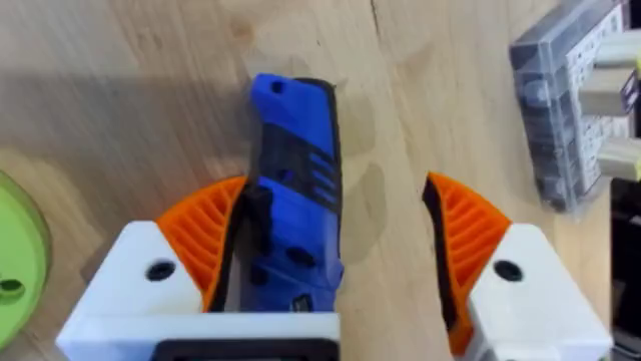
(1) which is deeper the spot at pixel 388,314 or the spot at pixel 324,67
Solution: The spot at pixel 388,314
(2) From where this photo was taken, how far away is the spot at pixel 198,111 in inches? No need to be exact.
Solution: 7 inches
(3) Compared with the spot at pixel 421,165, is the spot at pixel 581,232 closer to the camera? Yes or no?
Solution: No
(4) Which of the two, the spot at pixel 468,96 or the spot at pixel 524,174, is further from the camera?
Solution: The spot at pixel 524,174
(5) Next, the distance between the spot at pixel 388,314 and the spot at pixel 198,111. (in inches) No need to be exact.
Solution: 8 inches
